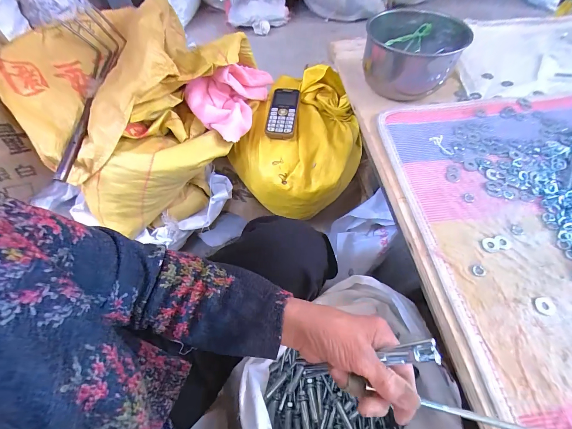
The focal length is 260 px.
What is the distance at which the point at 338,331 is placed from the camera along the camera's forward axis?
248 mm

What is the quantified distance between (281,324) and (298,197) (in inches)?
11.40

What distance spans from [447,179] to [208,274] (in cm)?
35.4

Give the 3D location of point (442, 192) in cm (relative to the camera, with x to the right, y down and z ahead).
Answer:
(21.9, -3.0, 36.6)

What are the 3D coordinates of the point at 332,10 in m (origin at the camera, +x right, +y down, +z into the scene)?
(0.334, -1.460, 1.881)

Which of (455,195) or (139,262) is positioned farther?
(455,195)

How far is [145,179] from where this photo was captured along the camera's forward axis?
46.5 centimetres

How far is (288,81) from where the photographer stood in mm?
600

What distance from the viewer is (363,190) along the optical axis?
59.0 centimetres

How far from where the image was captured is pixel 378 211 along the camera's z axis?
0.54 meters

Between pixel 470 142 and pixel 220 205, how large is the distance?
0.49 metres

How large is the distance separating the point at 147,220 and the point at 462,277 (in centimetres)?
56.2

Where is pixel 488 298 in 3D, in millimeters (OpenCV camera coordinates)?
(224, 93, 289)

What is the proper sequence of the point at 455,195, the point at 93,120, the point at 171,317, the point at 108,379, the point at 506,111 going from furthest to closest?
the point at 506,111
the point at 93,120
the point at 455,195
the point at 171,317
the point at 108,379

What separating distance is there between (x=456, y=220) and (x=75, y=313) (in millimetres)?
419

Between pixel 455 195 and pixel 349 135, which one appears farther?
pixel 349 135

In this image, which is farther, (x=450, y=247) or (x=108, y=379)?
(x=450, y=247)

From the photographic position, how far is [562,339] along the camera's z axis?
267 mm

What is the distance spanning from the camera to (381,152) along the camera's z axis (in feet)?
1.37

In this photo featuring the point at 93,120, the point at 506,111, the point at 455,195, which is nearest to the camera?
the point at 455,195

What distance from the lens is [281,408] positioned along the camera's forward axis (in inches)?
17.32

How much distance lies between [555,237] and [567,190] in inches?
3.29

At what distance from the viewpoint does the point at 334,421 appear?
1.406ft
